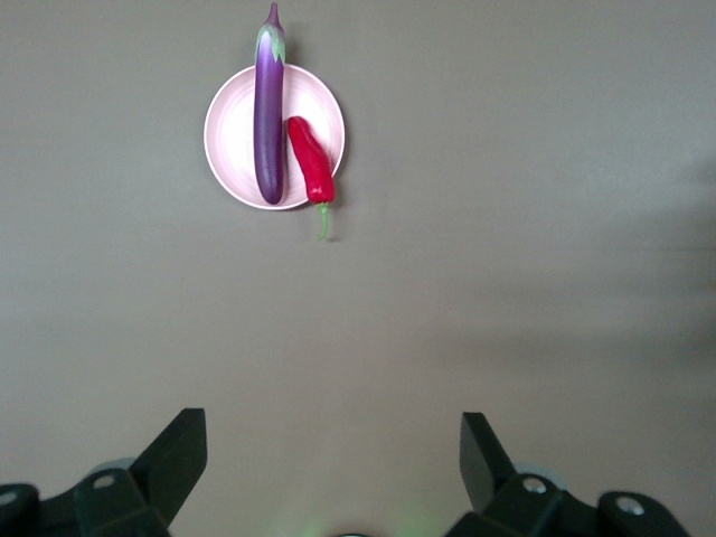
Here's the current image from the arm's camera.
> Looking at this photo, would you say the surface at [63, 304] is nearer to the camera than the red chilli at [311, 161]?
no
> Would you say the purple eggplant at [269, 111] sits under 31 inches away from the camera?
yes
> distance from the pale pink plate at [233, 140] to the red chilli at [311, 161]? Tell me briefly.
roughly 5.3 inches
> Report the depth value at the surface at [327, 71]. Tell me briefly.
Depth: 24.1 inches.
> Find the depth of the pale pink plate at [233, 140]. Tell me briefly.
Roughly 24.6 inches from the viewpoint.
